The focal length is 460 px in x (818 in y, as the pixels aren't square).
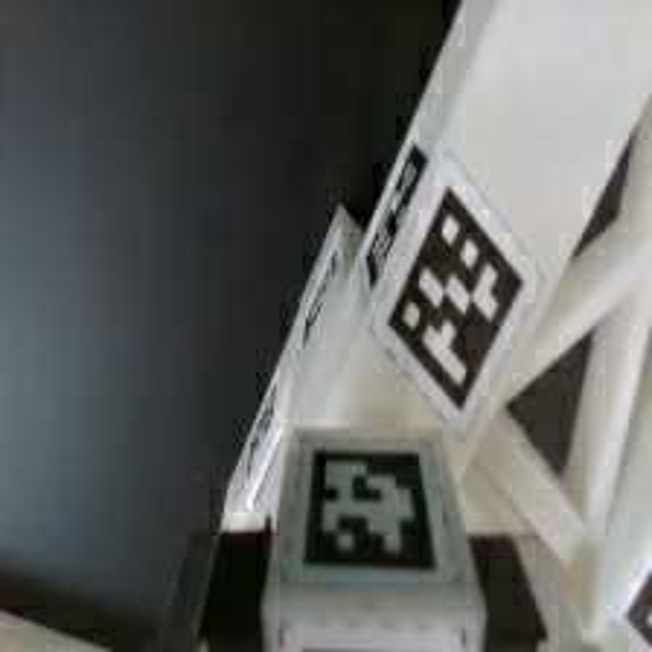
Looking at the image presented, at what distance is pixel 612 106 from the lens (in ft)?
0.286

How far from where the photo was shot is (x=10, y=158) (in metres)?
0.187

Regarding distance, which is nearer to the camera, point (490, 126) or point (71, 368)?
point (490, 126)

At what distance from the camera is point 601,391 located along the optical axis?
4.30 inches

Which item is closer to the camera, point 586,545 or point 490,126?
point 490,126

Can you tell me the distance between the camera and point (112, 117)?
0.606ft

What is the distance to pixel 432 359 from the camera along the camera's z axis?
96mm

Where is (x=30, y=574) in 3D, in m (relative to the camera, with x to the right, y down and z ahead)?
(-0.144, 0.069, 0.221)

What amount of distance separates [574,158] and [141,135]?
159 millimetres

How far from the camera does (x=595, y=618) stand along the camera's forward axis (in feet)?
0.359

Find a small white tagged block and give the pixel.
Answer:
(365,525)

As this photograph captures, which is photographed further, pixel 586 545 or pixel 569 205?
pixel 586 545

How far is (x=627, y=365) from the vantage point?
0.104 meters

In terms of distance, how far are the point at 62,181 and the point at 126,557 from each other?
101 mm

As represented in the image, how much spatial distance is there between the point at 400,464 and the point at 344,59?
4.92 inches

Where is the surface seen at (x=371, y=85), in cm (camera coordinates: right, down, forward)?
(1.6, -5.3, 18.3)

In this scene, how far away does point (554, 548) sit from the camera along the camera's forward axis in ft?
0.378

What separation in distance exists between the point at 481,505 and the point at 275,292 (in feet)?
0.359
